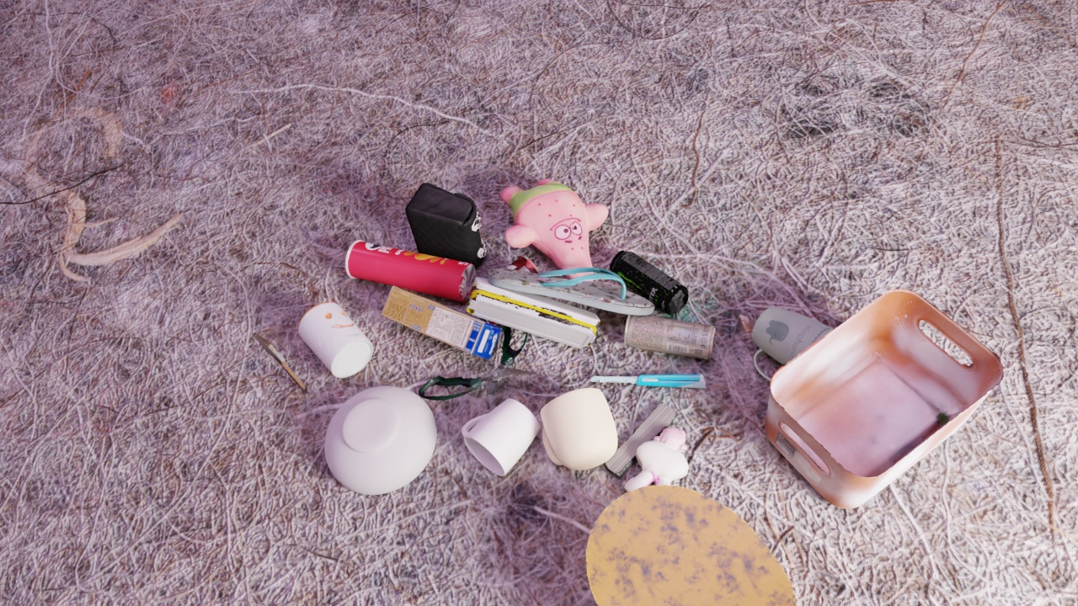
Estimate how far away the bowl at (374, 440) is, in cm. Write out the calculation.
Edges: (324, 440), (436, 440)
Physical size across the view ≈ 17.1 cm
Apparent size = 436 - 324 = 112 px
Focal length ≈ 770 px
Distance from the camera = focal length * physical size / apparent size = 770 * 17.1 / 112 = 117.6 cm
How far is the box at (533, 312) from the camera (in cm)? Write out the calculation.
Edges: (470, 295), (596, 334)
Physical size across the view ≈ 20.9 cm
Apparent size = sqrt((596 - 470)^2 + (334 - 295)^2) = 132 px
Distance from the camera = focal length * physical size / apparent size = 770 * 20.9 / 132 = 121.9 cm
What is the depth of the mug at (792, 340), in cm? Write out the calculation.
Edges: (759, 374), (823, 323)
Physical size across the view ≈ 12.3 cm
Apparent size = sqrt((823 - 759)^2 + (374 - 323)^2) = 82 px
Distance from the camera = focal length * physical size / apparent size = 770 * 12.3 / 82 = 115.5 cm
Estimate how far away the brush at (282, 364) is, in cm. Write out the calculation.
Edges: (254, 333), (307, 389)
Physical size across the view ≈ 12.3 cm
Apparent size = sqrt((307 - 254)^2 + (389 - 333)^2) = 77 px
Distance from the camera = focal length * physical size / apparent size = 770 * 12.3 / 77 = 123.0 cm
